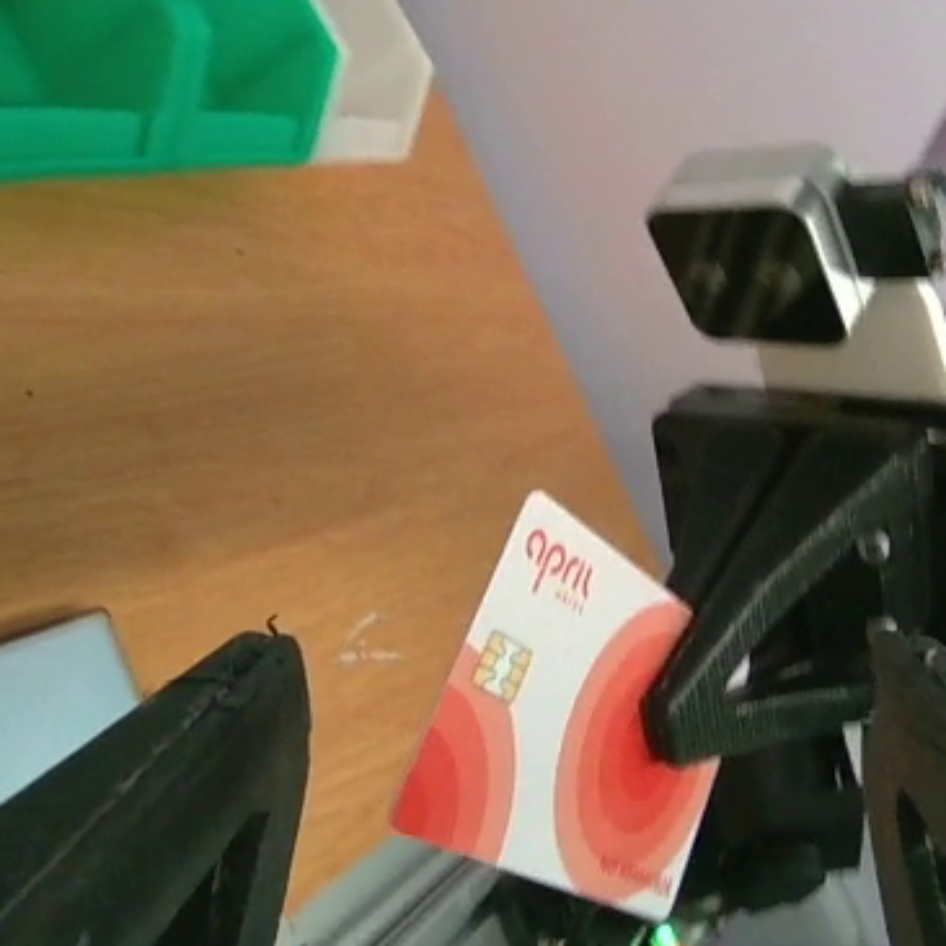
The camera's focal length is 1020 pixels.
Operator: Up or down in my own frame, to aim at the pink card at (x=538, y=779)? Use a full sentence.
Robot: Pointing the TCP at the pink card at (x=538, y=779) means moving it in the image down.
Operator: How deep is the pink card at (x=538, y=779) relative to the fingertips, in the gripper's pointing direction? Use a full sentence.
Robot: Projected onto the approach axis, the distance from the fingertips to the pink card at (x=538, y=779) comes to 4.5 cm.
Operator: For alignment with the pink card at (x=538, y=779), what lateral step should the arm take? Use a full sentence.
Robot: The horizontal offset in the image from the tool tip to the pink card at (x=538, y=779) is 0.8 cm left.
